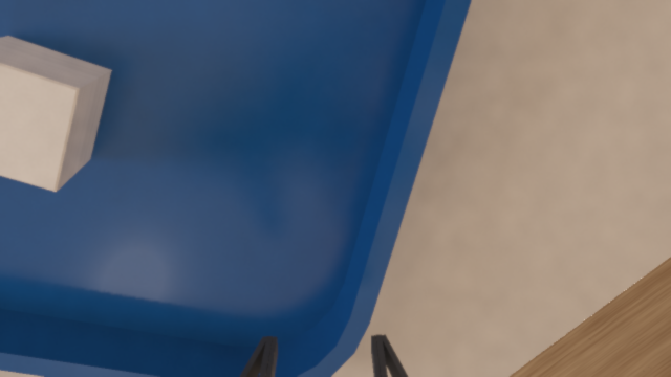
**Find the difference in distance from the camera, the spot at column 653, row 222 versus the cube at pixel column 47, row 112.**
63 millimeters

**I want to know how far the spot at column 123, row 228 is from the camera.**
196 millimeters

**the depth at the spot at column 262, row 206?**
197 millimeters

